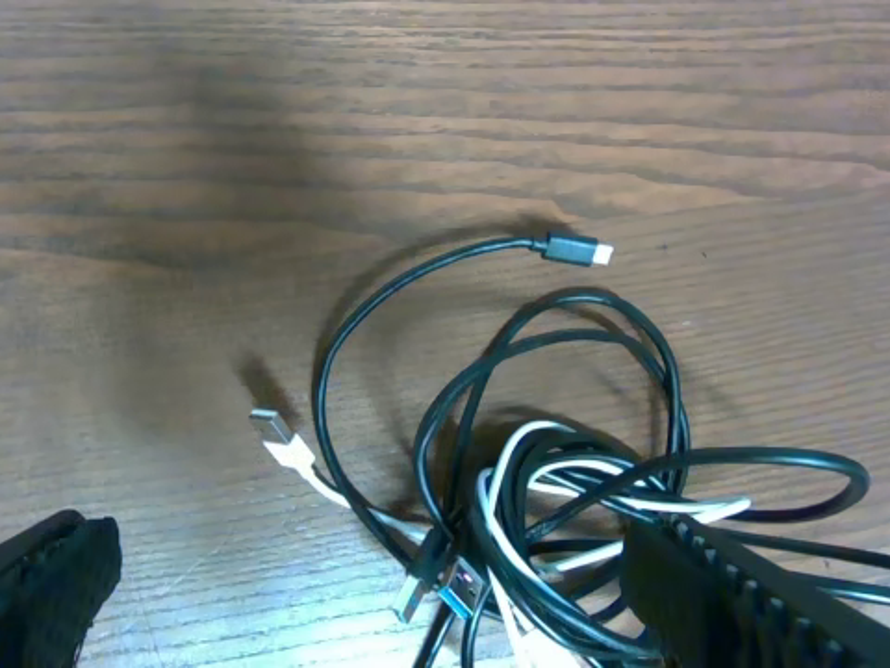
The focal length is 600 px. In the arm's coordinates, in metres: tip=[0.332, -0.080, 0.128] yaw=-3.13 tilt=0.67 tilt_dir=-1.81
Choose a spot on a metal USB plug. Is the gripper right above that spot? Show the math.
Metal USB plug: at (273, 427)
Spot straight below the gripper: (300, 490)
Error right in the image: about -0.012 m
Error up in the image: about 0.022 m
Image right, in the arm's axes = (cos(yaw), sin(yaw)) = (cos(-3.13), sin(-3.13)) = (-1.000, -0.012)
Image up, in the arm's axes = (-sin(yaw), cos(yaw)) = (0.012, -1.000)
Move = error right * image right + error up * image up = -0.012 * (-1.000, -0.012) + 0.022 * (0.012, -1.000) = (0.012, -0.022) m
Goal = tip + move = (0.332, -0.080) + (0.012, -0.022) = (0.344, -0.102) m
Distance to move = sqrt(0.012^2 + (-0.022)^2) = 0.025 m
Lined up (within 0.02 m)? 0.025 >= 0.02, so no
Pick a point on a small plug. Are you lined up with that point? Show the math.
Small plug: at (579, 251)
Spot straight below the gripper: (300, 490)
Error right in the image: about 0.106 m
Error up in the image: about 0.093 m
Image right, in the arm's axes = (cos(yaw), sin(yaw)) = (cos(-3.13), sin(-3.13)) = (-1.000, -0.012)
Image up, in the arm's axes = (-sin(yaw), cos(yaw)) = (0.012, -1.000)
Move = error right * image right + error up * image up = 0.106 * (-1.000, -0.012) + 0.093 * (0.012, -1.000) = (-0.105, -0.094) m
Goal = tip + move = (0.332, -0.080) + (-0.105, -0.094) = (0.227, -0.174) m
Distance to move = sqrt((-0.105)^2 + (-0.094)^2) = 0.141 m
Lined up (within 0.02 m)? 0.141 >= 0.02, so no
